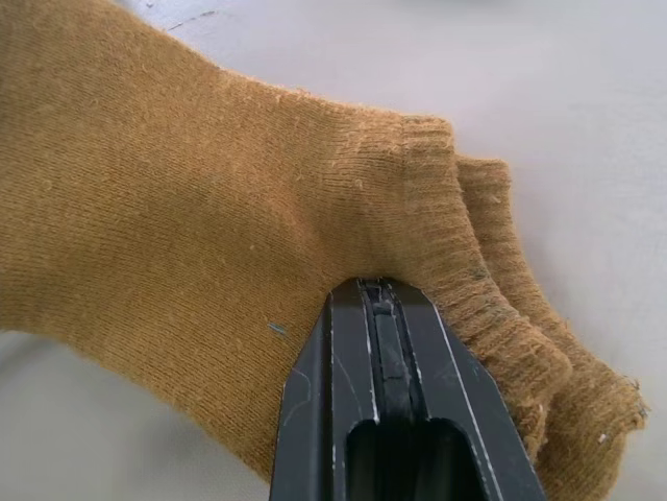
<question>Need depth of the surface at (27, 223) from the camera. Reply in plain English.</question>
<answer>9.0 centimetres, roughly.</answer>
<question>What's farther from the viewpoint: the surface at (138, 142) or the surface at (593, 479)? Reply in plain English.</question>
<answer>the surface at (138, 142)</answer>
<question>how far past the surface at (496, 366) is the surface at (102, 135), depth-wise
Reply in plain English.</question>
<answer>Approximately 2.1 centimetres.</answer>
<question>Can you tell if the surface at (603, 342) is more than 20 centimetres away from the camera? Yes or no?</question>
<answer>no</answer>
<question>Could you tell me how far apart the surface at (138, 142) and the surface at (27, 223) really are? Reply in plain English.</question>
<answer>Estimated: 3.0 centimetres.</answer>
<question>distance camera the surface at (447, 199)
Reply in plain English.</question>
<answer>About 8.9 centimetres from the camera.</answer>
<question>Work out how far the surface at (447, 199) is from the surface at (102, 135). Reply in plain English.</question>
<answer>Roughly 8.1 centimetres in a straight line.</answer>
